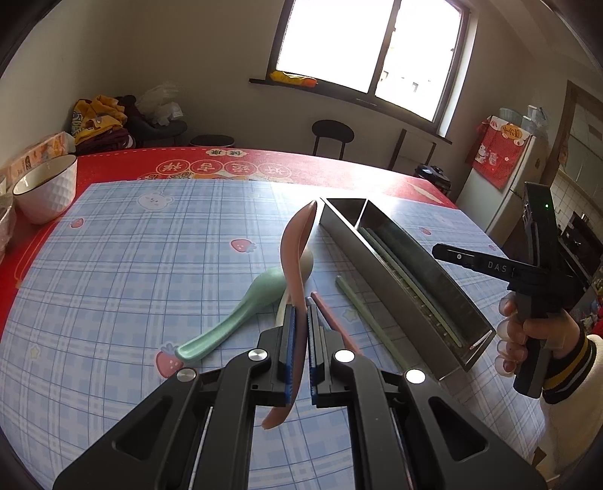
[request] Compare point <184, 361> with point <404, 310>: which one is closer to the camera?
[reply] Point <184, 361>.
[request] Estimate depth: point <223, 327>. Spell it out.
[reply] One hundred eighty millimetres.
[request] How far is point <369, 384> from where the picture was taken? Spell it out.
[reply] Sixty-four millimetres.
